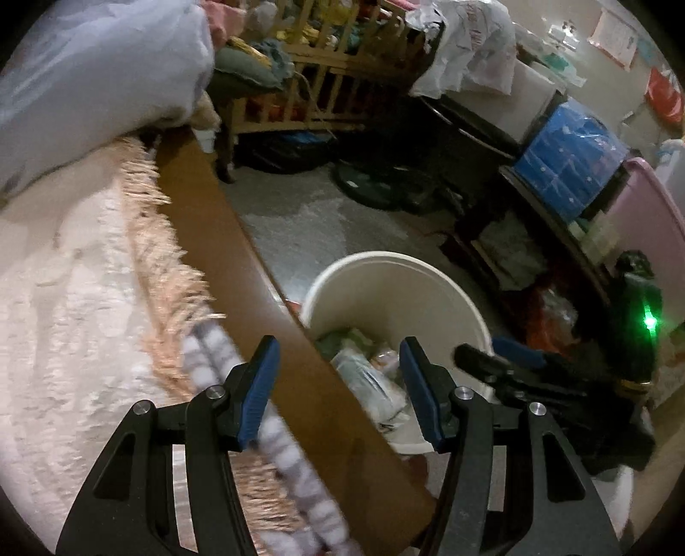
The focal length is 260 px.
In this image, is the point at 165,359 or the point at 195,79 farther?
the point at 195,79

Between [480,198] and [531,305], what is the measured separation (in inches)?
17.25

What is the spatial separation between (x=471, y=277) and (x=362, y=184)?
0.588m

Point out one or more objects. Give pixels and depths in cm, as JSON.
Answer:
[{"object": "bin", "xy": [433, 278], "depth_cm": 37.7}]

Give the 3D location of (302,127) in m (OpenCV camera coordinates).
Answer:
(-0.141, -0.590, 0.894)

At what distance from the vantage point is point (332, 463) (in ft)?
0.412

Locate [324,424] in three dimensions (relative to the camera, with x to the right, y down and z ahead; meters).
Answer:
(-0.009, 0.086, 0.140)

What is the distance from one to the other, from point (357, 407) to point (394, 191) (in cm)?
108.2

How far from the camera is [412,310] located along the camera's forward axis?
0.430 m

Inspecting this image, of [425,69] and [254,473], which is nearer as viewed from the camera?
[254,473]

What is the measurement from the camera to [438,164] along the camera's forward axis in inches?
44.15

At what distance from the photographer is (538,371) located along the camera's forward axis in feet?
0.558

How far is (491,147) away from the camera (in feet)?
2.382

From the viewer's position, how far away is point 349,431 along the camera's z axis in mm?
141

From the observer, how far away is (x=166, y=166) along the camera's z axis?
230 mm

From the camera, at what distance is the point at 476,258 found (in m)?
0.893

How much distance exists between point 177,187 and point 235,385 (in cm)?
22.5
